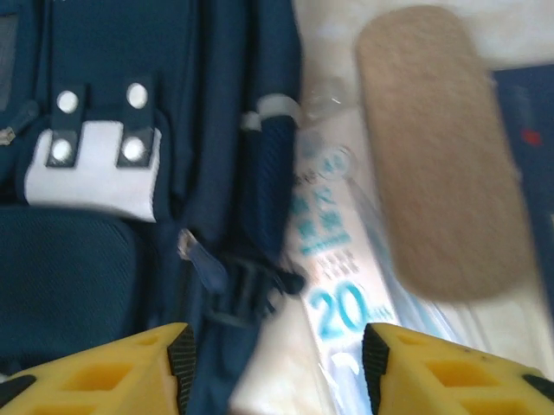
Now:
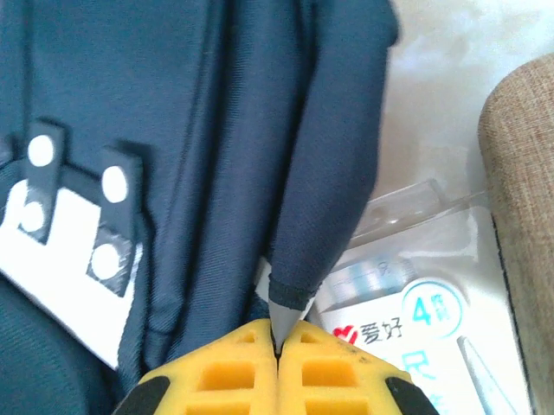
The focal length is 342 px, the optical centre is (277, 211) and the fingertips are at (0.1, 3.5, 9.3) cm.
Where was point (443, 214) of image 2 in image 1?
[341, 112]
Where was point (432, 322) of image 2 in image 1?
[334, 171]
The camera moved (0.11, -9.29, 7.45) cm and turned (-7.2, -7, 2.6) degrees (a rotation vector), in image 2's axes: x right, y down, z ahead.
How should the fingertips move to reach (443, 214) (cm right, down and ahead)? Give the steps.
Match in image 1: (341, 112)
Lens distortion: small
Corrected for the turn = (341, 112) rotated by (7.2, 7, -2.6) degrees = (384, 55)
Parallax in y = 55 - 214 = -159 px
Pixels from centre = 55 - 211 = -156 px
Depth = (focal length * move down - pixels from centre * move ahead) / parallax = (342 * (-9.29) - (-156) * 7.45) / (-159) = (-3177.18 - (-1162.2)) / (-159) = -2014.98 / (-159) = 12.7 cm
Right of the camera = (x - centre x) * depth / focal length = (443 - 277) * 12.7 / 342 = 6.2 cm
Down from the camera = (y - centre y) * depth / focal length = (214 - 211) * 12.7 / 342 = 0.1 cm
Offset = (right, down, depth) - fingertips = (6.2, 0.1, 12.7) - (0.1, 3.5, 9.3) = (6.1, -3.4, 3.4) cm
Would the fingertips close on that exact spot? no
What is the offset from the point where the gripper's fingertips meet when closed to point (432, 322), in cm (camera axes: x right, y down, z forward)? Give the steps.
Match in image 1: (334, 171)
Lens distortion: small
Corrected for the turn = (334, 171) rotated by (7.2, 7, -2.6) degrees = (377, 121)
Parallax in y = 121 - 322 = -201 px
Pixels from centre = 121 - 211 = -90 px
Depth = (focal length * move down - pixels from centre * move ahead) / parallax = (342 * (-9.29) - (-90) * 7.45) / (-201) = (-3177.18 - (-670.5)) / (-201) = -2506.68 / (-201) = 12.5 cm
Right of the camera = (x - centre x) * depth / focal length = (432 - 277) * 12.5 / 342 = 5.7 cm
Down from the camera = (y - centre y) * depth / focal length = (322 - 211) * 12.5 / 342 = 4.1 cm
Offset = (right, down, depth) - fingertips = (5.7, 4.1, 12.5) - (0.1, 3.5, 9.3) = (5.6, 0.6, 3.2) cm
Would the fingertips close on that exact spot? no
